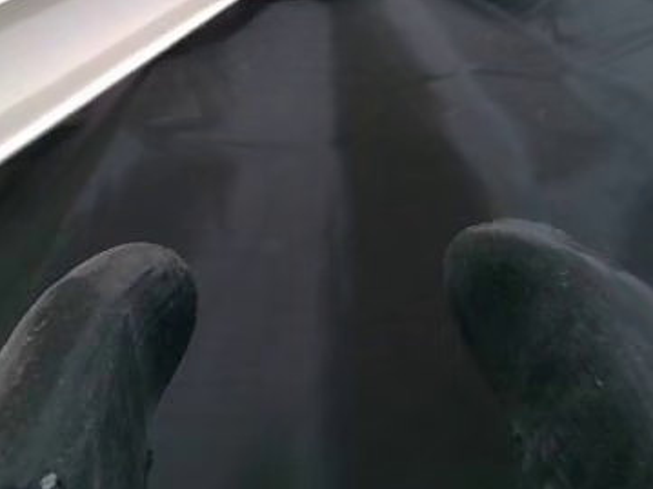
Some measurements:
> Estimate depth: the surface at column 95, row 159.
25.6 cm
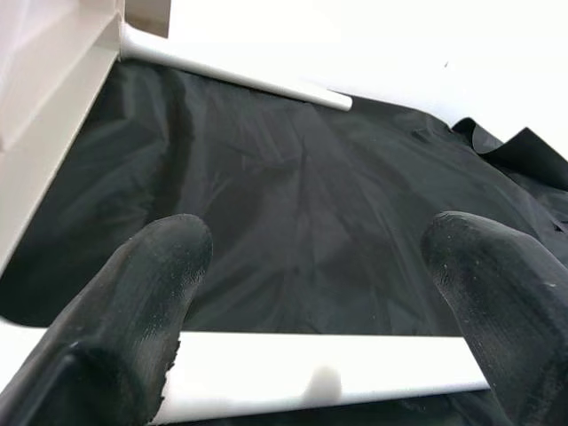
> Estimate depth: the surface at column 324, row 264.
25.0 cm
